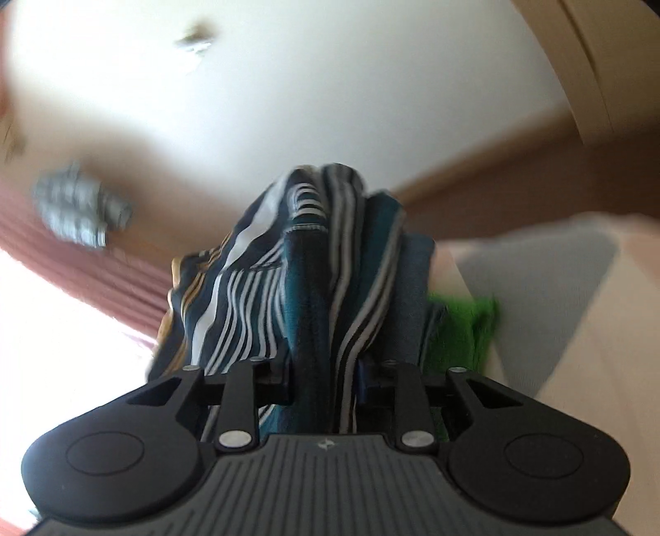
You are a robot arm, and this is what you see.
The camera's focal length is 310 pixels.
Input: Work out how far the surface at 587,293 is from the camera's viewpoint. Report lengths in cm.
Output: 12.5
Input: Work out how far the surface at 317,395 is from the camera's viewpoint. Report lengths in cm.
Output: 10.1
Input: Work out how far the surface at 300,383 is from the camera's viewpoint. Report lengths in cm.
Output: 10.2
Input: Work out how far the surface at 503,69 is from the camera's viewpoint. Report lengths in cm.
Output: 63.7
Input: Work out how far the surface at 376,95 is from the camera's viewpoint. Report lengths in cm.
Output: 84.7
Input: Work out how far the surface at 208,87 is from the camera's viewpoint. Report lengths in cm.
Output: 89.5
